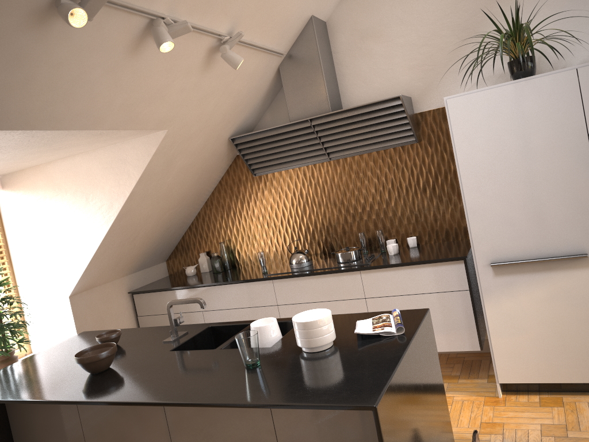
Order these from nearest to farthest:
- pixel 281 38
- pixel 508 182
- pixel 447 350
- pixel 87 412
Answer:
1. pixel 87 412
2. pixel 508 182
3. pixel 447 350
4. pixel 281 38

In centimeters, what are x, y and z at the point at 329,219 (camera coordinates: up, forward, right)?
(-18, 454, 31)

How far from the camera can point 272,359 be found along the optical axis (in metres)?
2.27

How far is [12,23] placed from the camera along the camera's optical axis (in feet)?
6.92

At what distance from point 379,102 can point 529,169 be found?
1243 mm

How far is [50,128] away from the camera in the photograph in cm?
271

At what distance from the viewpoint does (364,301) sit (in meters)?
3.86

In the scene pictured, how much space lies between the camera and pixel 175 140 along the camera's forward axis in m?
3.78

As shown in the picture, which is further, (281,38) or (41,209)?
(41,209)

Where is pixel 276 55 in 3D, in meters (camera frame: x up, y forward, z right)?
(1.15, 4.07, -0.14)

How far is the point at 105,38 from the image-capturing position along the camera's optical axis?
2561 millimetres

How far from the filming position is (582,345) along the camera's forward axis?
311 centimetres

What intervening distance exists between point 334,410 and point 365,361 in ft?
0.86

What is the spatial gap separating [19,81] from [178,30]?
33.4 inches

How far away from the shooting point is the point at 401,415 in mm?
1868

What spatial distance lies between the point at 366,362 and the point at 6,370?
7.25ft

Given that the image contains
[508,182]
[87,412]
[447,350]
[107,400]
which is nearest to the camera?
[107,400]

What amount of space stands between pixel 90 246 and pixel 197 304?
1.05 m

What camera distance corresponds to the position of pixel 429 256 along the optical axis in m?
3.69

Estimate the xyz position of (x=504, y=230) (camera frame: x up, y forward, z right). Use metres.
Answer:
(-0.20, 3.21, 1.32)

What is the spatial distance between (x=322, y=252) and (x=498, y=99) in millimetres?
2097

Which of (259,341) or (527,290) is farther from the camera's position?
(527,290)

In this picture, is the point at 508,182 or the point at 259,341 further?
the point at 508,182
